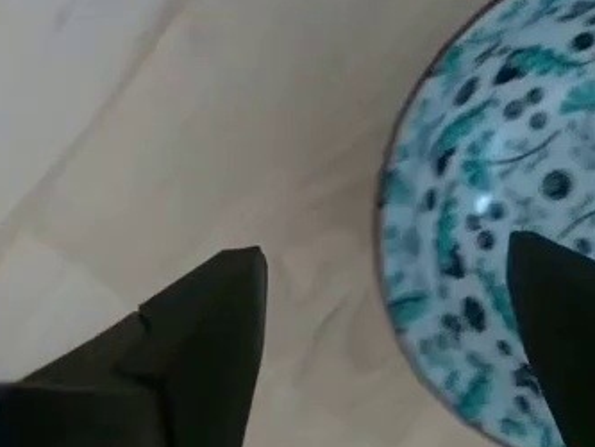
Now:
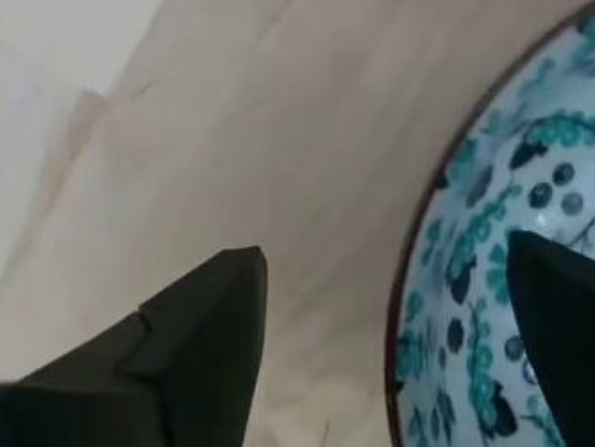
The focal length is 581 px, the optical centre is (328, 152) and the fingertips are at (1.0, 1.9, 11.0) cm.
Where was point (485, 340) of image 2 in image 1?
[452, 210]
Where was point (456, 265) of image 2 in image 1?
[440, 148]
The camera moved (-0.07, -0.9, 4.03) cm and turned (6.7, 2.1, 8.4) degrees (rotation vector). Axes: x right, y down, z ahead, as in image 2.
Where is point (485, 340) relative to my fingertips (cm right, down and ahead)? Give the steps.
In image 1: (452, 210)
Lens distortion: small
With the camera's turn undone = (452, 210) rotated by (-6.7, -2.1, -8.4) degrees = (444, 261)
Disparity in y = 261 - 340 = -79 px
Pixels from centre = 261 - 152 = 109 px
Depth = (focal length * move down - pixels from centre * move ahead) / disparity = (581 * (-0.9) - 109 * 4.03) / (-79) = (-522.9 - 439.27) / (-79) = -962.17 / (-79) = 12.2 cm
Right of the camera = (x - centre x) * depth / focal length = (485 - 328) * 12.2 / 581 = 3.3 cm
Down from the camera = (y - centre y) * depth / focal length = (340 - 152) * 12.2 / 581 = 3.9 cm
From the fingertips = (right, down, depth) - fingertips = (3.3, 3.9, 12.2) - (1.0, 1.9, 11.0) = (2.3, 2.0, 1.2) cm
Is that point where the fingertips would close? no
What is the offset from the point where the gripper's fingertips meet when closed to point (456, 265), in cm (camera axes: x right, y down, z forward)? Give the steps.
In image 1: (440, 148)
Lens distortion: small
With the camera's turn undone = (440, 148) rotated by (-6.7, -2.1, -8.4) degrees = (422, 201)
Disparity in y = 201 - 265 = -64 px
Pixels from centre = 201 - 152 = 49 px
Depth = (focal length * move down - pixels from centre * move ahead) / disparity = (581 * (-0.9) - 49 * 4.03) / (-64) = (-522.9 - 197.47) / (-64) = -720.37 / (-64) = 11.3 cm
Right of the camera = (x - centre x) * depth / focal length = (456 - 328) * 11.3 / 581 = 2.5 cm
Down from the camera = (y - centre y) * depth / focal length = (265 - 152) * 11.3 / 581 = 2.2 cm
From the fingertips = (right, down, depth) - fingertips = (2.5, 2.2, 11.3) - (1.0, 1.9, 11.0) = (1.5, 0.3, 0.3) cm
Is that point where the fingertips would close? yes
